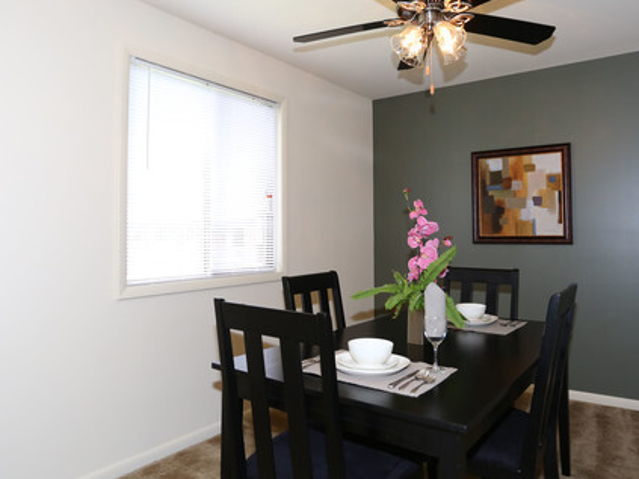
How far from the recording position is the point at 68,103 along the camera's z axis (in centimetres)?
240

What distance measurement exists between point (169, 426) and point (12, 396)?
913 mm

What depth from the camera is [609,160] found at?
11.4ft

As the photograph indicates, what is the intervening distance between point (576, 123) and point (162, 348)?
3.26 metres

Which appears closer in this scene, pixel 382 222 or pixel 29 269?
pixel 29 269

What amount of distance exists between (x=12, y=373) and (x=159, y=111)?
152 centimetres

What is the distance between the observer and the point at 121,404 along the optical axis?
2.65 metres

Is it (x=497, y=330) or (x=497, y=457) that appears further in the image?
(x=497, y=330)

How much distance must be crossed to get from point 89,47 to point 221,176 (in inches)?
41.3

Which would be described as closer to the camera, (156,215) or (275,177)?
(156,215)

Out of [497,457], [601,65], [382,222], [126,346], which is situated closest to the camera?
[497,457]

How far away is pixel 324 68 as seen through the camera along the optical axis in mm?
3768

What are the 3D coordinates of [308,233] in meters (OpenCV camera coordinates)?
(-0.08, -0.05, 3.88)

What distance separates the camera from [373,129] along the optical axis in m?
4.68

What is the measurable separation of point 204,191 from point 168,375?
111 cm

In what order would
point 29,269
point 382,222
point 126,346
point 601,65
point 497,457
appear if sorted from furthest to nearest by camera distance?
point 382,222
point 601,65
point 126,346
point 29,269
point 497,457

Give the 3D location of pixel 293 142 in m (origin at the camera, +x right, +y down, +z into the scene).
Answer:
(-0.19, -0.74, 3.73)

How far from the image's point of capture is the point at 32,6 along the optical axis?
2.25m

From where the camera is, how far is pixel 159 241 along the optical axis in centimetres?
284

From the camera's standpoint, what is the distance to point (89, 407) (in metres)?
2.50

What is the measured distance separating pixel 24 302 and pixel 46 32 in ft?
4.11

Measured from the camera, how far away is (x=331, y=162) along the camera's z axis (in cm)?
414

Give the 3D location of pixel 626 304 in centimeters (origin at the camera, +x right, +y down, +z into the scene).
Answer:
(216, 45, 345)
